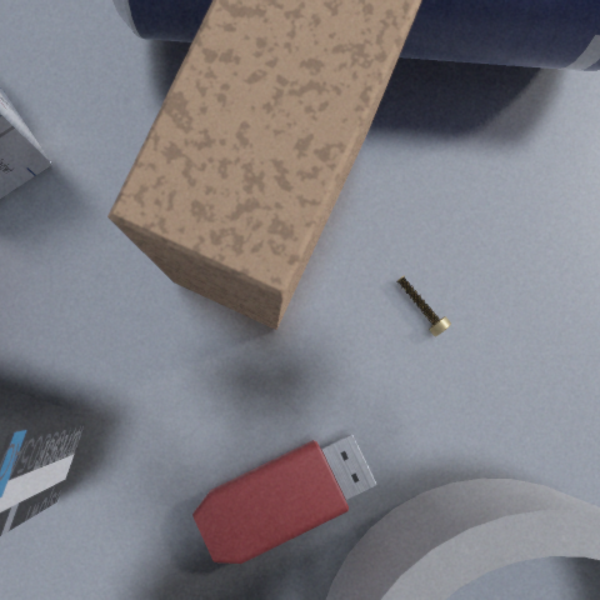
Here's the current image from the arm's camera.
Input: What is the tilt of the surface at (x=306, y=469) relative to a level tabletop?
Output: 0 deg
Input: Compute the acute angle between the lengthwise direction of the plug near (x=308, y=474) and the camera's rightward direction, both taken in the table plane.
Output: 26 deg
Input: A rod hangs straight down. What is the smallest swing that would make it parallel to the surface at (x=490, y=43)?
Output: 6 deg
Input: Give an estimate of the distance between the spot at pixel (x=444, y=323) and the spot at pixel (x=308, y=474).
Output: 53 mm
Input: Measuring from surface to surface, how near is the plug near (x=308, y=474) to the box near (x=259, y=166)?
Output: 30 mm
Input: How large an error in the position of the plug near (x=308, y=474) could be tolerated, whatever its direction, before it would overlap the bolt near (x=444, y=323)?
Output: 34 mm
